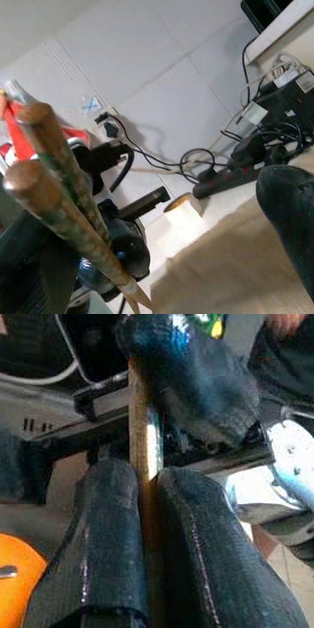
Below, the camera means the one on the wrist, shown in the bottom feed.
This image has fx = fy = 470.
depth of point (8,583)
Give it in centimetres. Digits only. 46.4
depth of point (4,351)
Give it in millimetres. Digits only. 663
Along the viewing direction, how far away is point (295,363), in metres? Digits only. 1.034
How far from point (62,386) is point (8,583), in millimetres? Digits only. 315
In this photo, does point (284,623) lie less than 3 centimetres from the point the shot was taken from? no
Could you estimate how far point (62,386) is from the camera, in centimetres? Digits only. 66.6
